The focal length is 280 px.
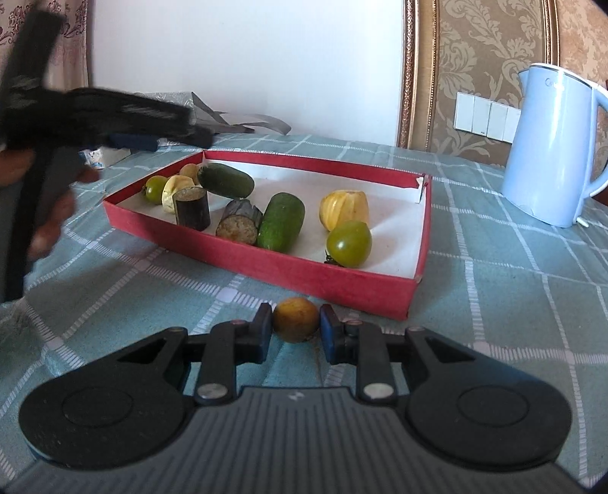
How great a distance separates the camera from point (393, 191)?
1.019ft

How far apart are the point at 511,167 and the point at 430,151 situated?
0.892ft

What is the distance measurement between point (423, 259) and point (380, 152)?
0.389 m

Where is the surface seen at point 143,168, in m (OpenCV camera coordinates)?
(-0.274, -0.131, 0.451)

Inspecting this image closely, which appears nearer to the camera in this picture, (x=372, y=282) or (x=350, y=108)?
(x=372, y=282)

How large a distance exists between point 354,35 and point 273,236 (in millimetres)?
665

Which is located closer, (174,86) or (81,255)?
(81,255)

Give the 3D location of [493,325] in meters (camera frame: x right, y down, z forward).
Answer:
(0.142, 0.060, 0.161)

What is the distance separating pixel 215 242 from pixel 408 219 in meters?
0.192

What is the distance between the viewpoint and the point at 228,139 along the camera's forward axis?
59.2cm

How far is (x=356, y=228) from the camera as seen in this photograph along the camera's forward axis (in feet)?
0.664

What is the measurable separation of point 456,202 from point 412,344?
317 mm

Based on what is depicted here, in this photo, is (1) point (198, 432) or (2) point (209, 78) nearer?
(1) point (198, 432)

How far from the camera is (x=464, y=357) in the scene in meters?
0.067

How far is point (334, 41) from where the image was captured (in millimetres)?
605

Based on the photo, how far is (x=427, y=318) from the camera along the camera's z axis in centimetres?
17.4

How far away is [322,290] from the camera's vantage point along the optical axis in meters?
0.175

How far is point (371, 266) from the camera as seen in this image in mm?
214

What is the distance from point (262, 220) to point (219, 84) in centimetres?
73.9

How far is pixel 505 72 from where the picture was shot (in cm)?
42.6

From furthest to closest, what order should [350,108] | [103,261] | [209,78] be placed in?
[209,78], [350,108], [103,261]

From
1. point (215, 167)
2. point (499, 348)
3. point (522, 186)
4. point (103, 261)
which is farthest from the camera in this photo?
point (522, 186)

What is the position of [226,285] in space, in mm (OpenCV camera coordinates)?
(-50, 32, 204)
